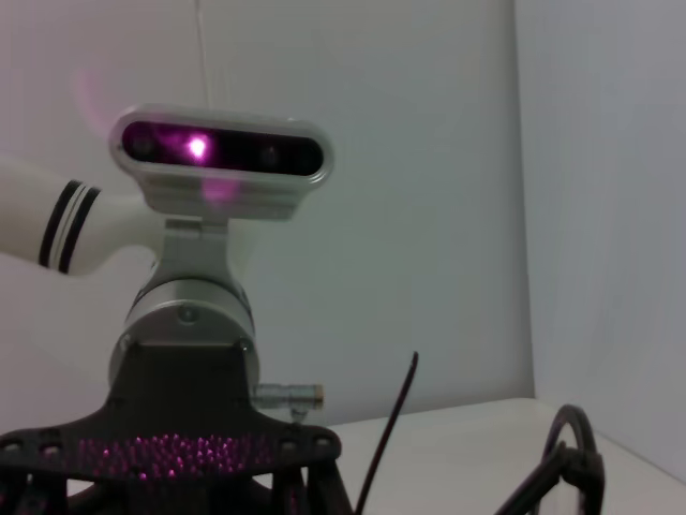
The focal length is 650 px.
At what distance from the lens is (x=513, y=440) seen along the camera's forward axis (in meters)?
0.723

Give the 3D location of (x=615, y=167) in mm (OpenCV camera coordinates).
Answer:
(266, -91, 656)

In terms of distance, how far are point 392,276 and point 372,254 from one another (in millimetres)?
37

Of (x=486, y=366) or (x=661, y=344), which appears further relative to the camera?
(x=486, y=366)

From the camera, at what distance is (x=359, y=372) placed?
0.790 meters

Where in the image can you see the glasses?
(393, 423)

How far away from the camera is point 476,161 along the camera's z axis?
2.579 feet

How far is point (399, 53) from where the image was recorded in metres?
0.742

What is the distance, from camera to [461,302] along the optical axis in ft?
2.654

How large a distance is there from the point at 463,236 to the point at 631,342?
22.7 cm

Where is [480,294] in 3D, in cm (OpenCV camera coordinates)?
(16.4, 4.4, 81.4)

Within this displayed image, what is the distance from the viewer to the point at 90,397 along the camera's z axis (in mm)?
717

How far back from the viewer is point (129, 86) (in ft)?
2.220

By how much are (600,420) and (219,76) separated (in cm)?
56.3

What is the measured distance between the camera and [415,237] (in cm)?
78.1

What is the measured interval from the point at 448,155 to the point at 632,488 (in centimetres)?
40.4

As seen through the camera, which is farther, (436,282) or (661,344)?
(436,282)
